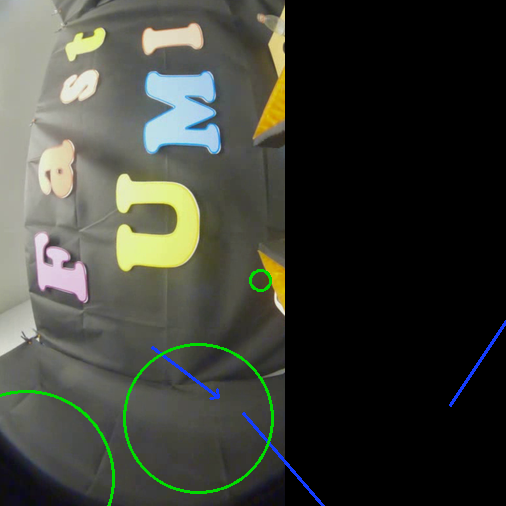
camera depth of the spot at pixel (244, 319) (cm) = 73.2
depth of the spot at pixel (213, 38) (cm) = 49.6
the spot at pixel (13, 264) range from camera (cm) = 233.1
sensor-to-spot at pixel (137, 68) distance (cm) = 64.9
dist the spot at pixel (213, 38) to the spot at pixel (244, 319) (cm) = 123.9
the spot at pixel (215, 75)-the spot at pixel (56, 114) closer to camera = spot at pixel (215, 75)
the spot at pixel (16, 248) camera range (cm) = 230.5
